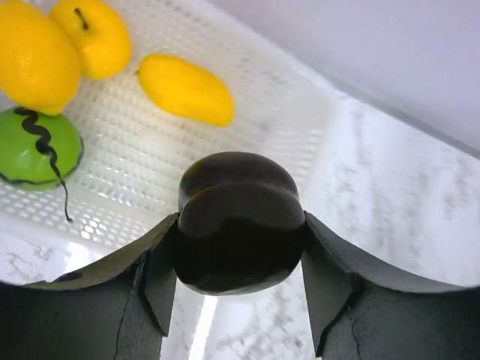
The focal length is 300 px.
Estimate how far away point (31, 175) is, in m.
0.256
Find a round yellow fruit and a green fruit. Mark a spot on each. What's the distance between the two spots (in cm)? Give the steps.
Round yellow fruit: pixel (39, 58), depth ≈ 22.2 cm
Green fruit: pixel (40, 145), depth ≈ 25.1 cm
Offset across the image ≈ 6.6 cm
Depth offset = 25.1 − 22.2 = 2.9 cm
Total distance = √(offset across the image² + depth offset²) = √(6.6² + 2.9²) = 7.2 cm
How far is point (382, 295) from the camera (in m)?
0.061
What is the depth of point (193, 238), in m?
0.115
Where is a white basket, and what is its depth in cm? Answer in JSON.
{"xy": [140, 148], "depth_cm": 35.8}
